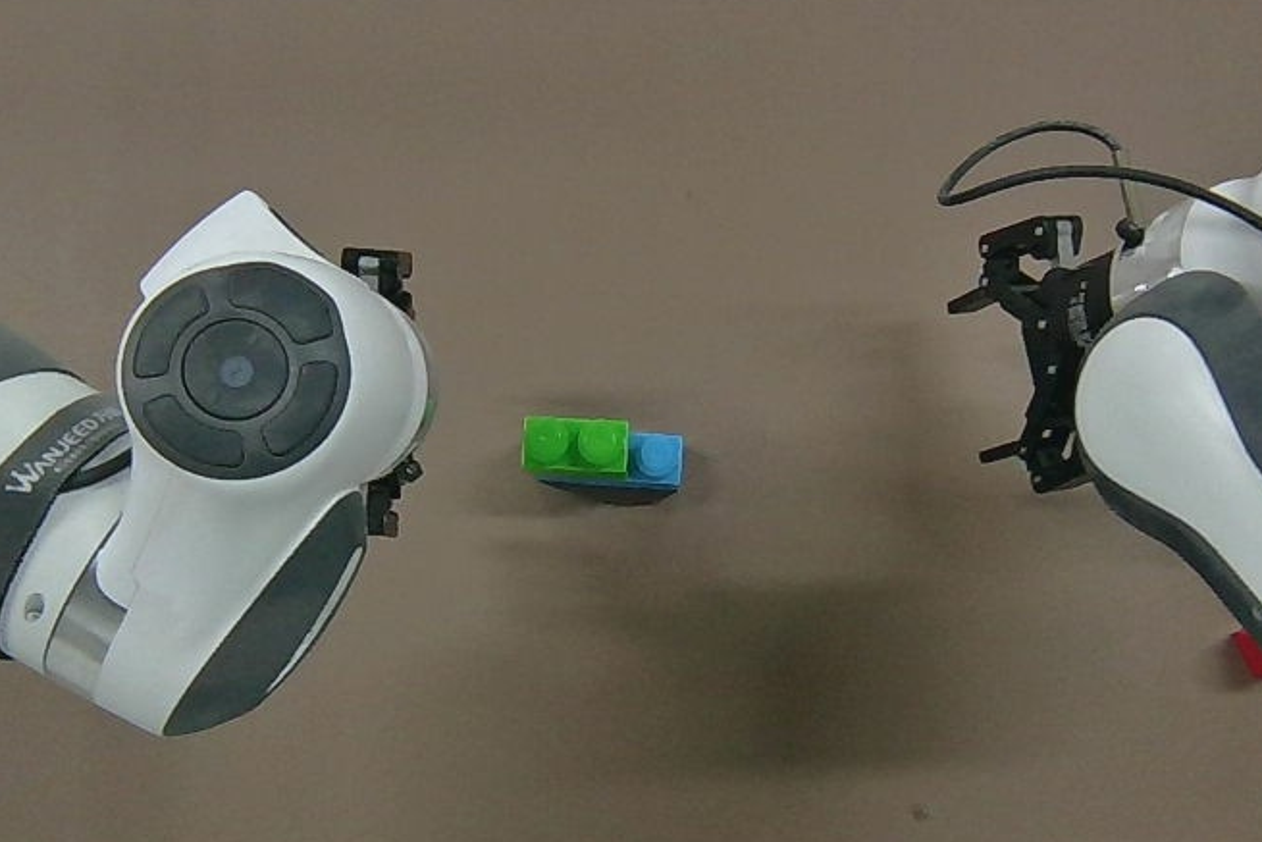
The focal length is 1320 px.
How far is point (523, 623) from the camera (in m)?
0.848
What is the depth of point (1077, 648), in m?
0.844
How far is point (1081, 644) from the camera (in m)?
0.845
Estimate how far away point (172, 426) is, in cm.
40.4
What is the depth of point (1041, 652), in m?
0.847
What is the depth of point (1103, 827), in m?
0.837
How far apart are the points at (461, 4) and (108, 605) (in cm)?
58.6
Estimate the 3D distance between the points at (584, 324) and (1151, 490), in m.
0.465
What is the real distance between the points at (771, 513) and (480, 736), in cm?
23.5
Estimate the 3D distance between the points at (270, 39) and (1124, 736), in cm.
72.7
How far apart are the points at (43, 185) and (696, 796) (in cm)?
59.0
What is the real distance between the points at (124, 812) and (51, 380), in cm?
46.3
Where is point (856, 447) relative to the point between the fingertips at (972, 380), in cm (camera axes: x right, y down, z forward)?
-6.3, 4.0, 5.3
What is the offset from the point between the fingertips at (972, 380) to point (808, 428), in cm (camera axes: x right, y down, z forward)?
-9.5, 2.7, 5.2
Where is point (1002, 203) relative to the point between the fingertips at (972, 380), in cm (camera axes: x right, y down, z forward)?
3.7, -12.3, 7.1
